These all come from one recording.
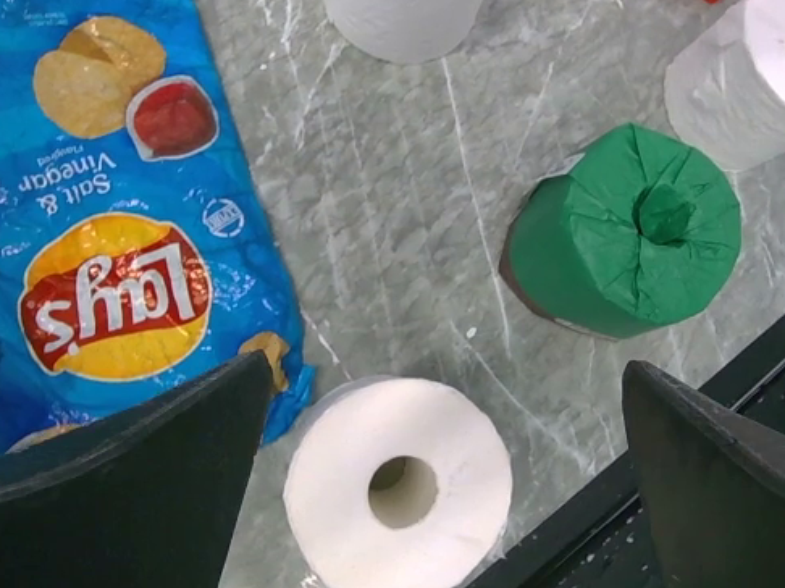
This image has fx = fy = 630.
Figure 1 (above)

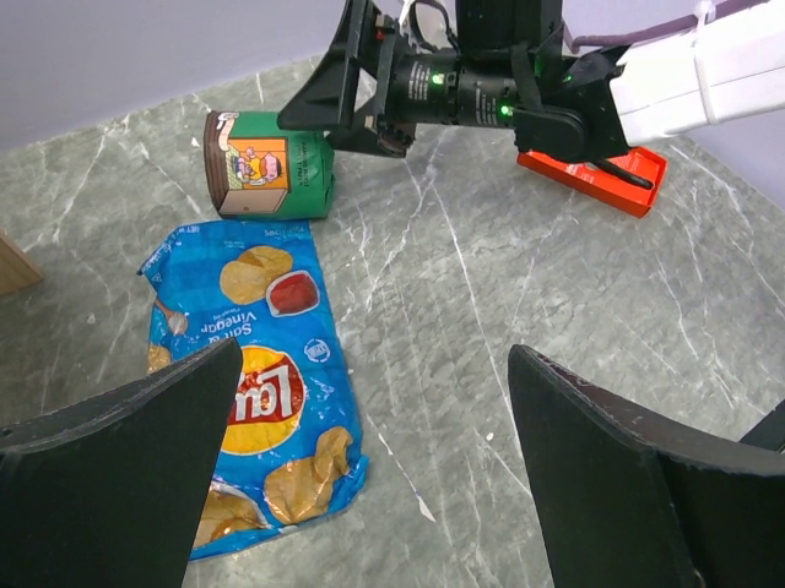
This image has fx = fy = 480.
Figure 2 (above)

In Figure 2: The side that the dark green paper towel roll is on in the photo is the left.
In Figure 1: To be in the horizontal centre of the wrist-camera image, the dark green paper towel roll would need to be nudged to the left.
